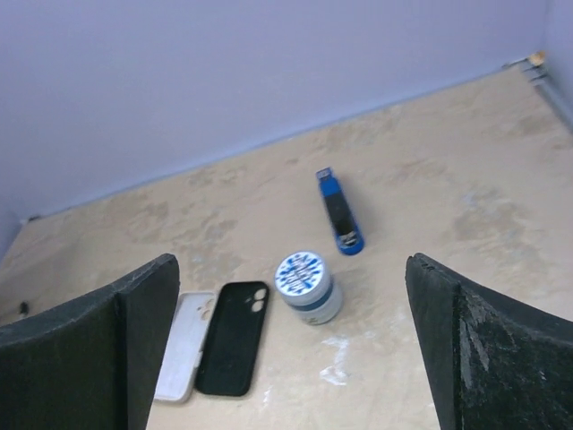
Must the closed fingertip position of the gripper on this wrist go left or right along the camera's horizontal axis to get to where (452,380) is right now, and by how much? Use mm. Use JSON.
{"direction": "right", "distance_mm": 43}

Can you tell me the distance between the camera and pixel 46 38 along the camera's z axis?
63.8 cm

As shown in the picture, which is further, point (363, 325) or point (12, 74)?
point (12, 74)

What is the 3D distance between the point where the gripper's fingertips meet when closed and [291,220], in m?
0.451

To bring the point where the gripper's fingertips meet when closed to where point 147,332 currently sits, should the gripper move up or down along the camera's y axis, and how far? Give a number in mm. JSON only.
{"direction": "down", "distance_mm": 18}

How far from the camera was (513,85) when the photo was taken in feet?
1.975

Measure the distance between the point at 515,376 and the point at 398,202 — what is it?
48.3 cm

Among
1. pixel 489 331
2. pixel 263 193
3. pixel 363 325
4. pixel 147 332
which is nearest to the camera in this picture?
pixel 489 331

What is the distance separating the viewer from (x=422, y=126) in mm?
622

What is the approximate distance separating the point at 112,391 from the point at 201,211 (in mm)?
616

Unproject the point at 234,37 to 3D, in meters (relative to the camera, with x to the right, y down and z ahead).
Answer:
(-0.084, -0.286, 0.630)

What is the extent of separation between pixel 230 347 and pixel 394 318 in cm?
20.8

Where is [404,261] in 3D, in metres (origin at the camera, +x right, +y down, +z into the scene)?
(0.146, 0.057, 0.479)

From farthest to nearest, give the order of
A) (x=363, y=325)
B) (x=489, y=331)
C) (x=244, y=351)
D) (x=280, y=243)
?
(x=280, y=243), (x=244, y=351), (x=363, y=325), (x=489, y=331)

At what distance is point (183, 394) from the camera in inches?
18.62

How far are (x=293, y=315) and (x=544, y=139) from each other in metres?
0.411

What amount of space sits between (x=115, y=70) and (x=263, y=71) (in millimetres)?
254

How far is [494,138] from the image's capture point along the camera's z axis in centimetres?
54.8

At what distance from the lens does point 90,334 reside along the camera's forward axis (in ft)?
0.282

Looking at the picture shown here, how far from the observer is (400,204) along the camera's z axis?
1.767 ft

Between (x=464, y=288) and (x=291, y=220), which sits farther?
(x=291, y=220)

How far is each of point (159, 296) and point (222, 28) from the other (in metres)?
0.591

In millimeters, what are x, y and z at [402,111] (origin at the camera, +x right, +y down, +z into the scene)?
(199, -177, 665)

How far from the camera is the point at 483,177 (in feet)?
1.681

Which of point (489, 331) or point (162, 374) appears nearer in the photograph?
point (489, 331)

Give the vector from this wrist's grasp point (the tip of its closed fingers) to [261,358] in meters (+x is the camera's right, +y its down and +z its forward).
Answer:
(-0.032, 0.157, 0.320)

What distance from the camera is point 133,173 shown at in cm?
85.4
